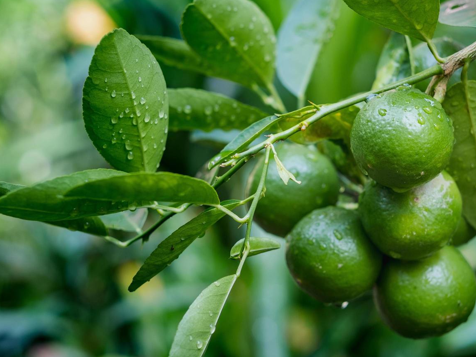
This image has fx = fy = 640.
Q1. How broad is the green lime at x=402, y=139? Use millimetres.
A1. My estimate is 42mm.

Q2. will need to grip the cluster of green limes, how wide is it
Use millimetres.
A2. Around 86mm across.

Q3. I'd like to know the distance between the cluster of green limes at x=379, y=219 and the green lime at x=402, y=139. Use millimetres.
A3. approx 47mm

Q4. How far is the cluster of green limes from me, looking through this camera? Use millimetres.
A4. I'd estimate 285mm.

